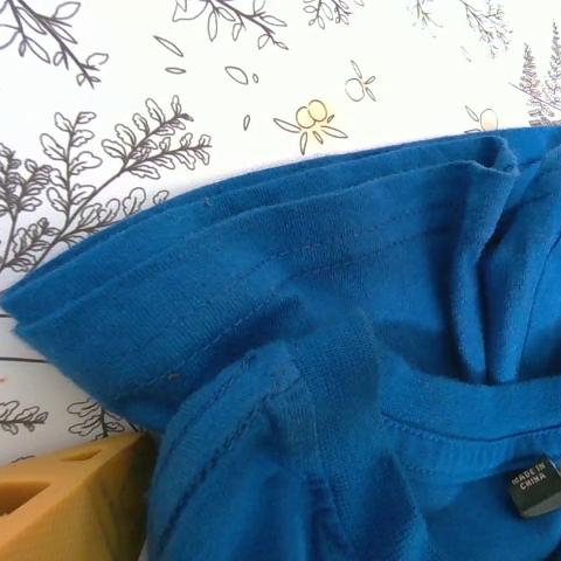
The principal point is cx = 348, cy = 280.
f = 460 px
What are the coordinates, in centimetres, of the small black tag in a camera-centered frame with axes x right, y up, z backward?
=> (5.3, -6.0, -13.0)
